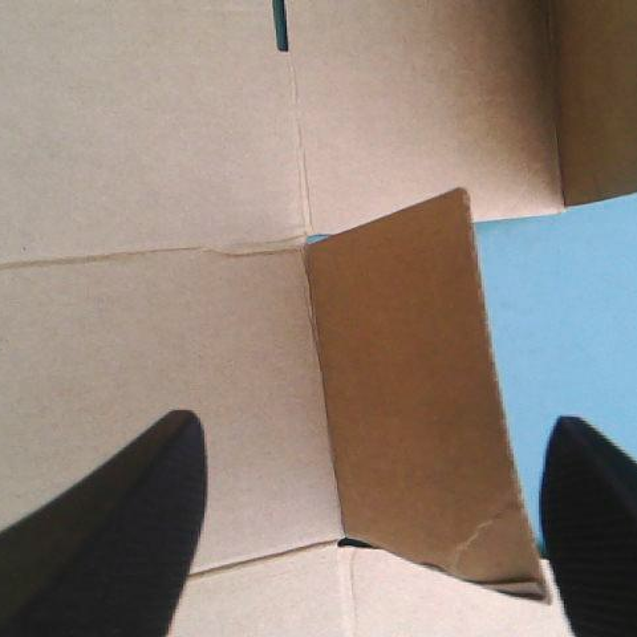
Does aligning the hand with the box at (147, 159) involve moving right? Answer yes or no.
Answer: No.
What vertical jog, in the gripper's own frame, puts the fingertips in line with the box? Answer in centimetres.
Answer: 3.9 centimetres up in the tool frame.
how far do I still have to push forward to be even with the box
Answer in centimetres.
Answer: 9.8 centimetres or so.
